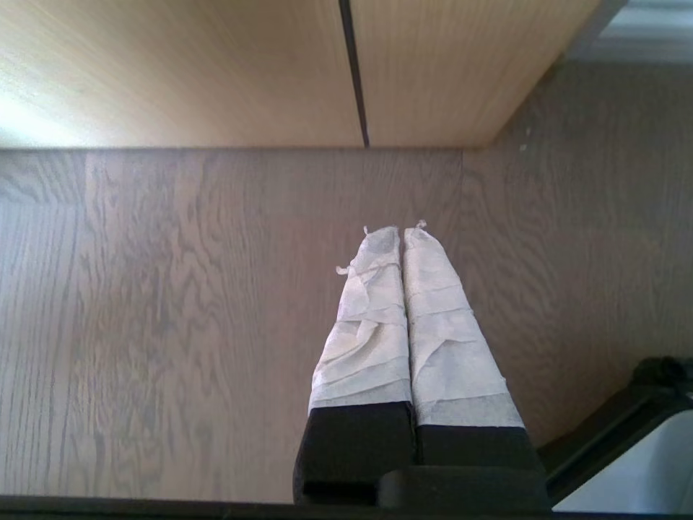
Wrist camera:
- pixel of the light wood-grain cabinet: 177,72
